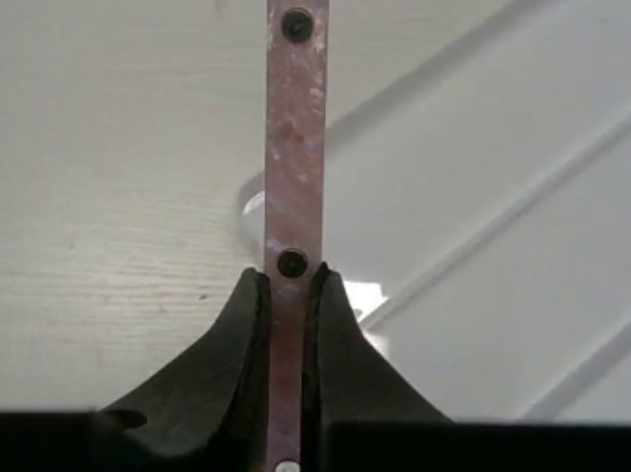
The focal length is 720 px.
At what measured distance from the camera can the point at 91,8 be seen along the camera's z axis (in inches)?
13.71

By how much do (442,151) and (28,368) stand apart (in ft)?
0.709

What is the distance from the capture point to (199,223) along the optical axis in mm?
338

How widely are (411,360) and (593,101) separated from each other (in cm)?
16.5

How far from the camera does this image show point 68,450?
0.038 metres

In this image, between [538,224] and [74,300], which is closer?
[74,300]

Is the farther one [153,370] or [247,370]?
[153,370]

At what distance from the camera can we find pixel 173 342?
328 millimetres

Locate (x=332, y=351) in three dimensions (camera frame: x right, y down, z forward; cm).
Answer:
(0.2, 1.6, 10.1)

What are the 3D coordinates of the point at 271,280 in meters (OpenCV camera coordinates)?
(-0.008, 0.008, 0.138)

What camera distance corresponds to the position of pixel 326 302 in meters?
0.125

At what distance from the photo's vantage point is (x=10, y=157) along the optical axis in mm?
332

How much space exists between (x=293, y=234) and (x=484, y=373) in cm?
22.4

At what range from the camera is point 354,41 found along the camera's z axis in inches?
14.23

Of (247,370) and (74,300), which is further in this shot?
(74,300)

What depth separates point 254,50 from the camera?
355 millimetres

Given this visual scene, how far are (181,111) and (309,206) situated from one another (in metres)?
0.220

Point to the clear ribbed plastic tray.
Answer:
[602, 180]

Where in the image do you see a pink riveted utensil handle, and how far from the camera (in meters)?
(298, 109), 0.141 meters
